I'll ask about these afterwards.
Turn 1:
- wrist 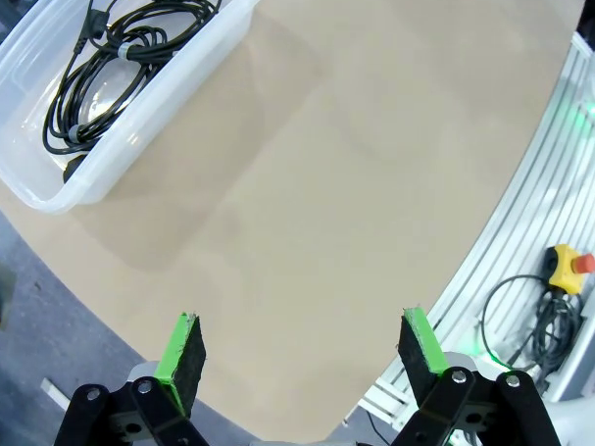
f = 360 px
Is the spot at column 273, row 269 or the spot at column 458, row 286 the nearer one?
the spot at column 273, row 269
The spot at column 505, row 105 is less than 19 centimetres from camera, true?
no
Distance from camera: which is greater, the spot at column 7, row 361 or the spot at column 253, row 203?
the spot at column 7, row 361
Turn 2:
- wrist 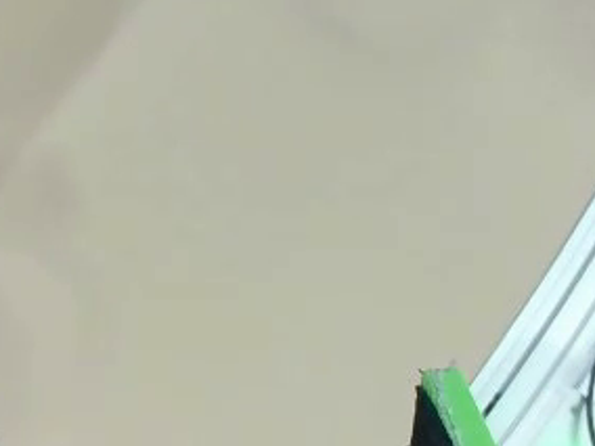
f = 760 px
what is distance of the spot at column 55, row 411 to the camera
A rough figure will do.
about 37 centimetres
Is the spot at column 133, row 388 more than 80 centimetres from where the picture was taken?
no
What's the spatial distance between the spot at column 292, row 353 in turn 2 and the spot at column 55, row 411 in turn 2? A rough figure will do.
about 13 centimetres
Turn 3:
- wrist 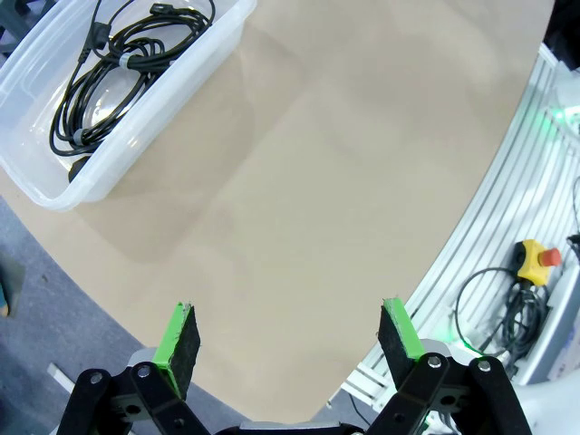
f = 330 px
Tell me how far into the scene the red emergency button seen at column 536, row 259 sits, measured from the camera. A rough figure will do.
about 54 centimetres
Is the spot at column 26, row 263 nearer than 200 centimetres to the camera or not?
yes
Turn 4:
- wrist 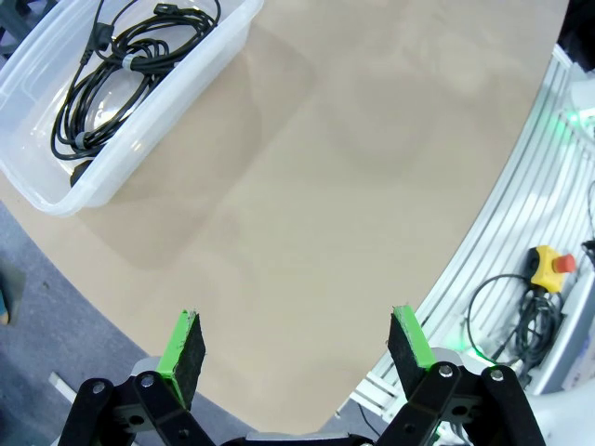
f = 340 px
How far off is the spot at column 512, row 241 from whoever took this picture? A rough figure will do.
about 59 centimetres
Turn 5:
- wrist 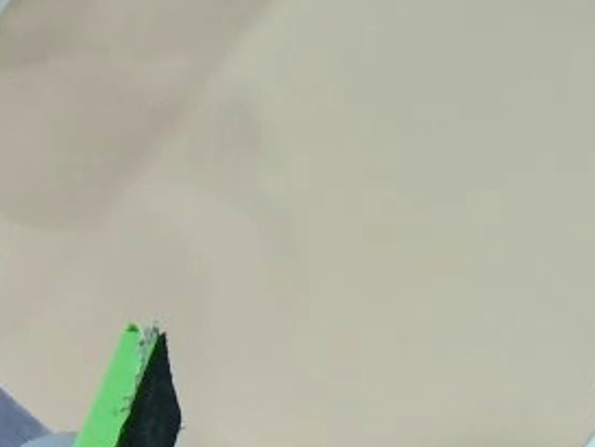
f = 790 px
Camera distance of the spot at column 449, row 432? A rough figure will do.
about 40 centimetres
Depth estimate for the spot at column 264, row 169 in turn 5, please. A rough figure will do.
about 39 centimetres
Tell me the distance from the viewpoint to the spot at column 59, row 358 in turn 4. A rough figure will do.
about 116 centimetres
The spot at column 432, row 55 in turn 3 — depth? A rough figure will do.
about 43 centimetres
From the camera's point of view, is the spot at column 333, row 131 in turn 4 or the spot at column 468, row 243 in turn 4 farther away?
the spot at column 468, row 243 in turn 4
